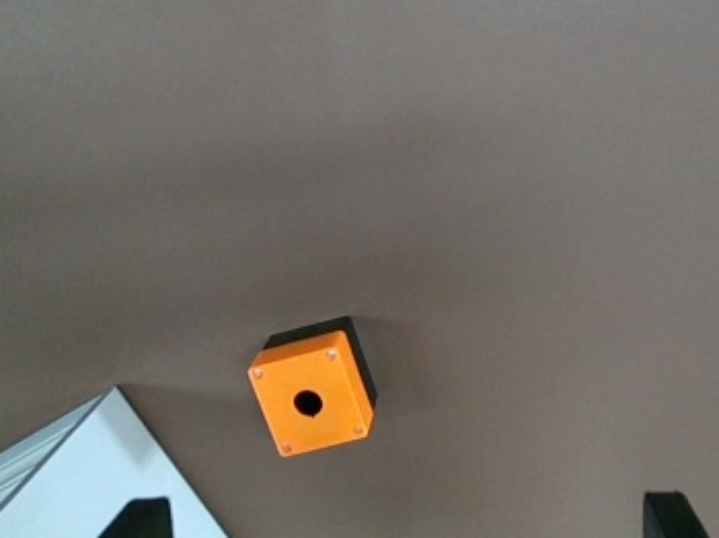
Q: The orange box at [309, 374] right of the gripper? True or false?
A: false
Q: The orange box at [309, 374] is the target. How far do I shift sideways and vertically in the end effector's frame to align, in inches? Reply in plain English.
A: To center the orange box at [309, 374] on the tool axis, the gripper moves 3.9 in left and 4.1 in down.
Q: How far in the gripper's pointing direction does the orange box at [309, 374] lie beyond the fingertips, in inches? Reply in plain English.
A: For the fingertips to be even with the orange box at [309, 374], the arm must advance 16.5 in.
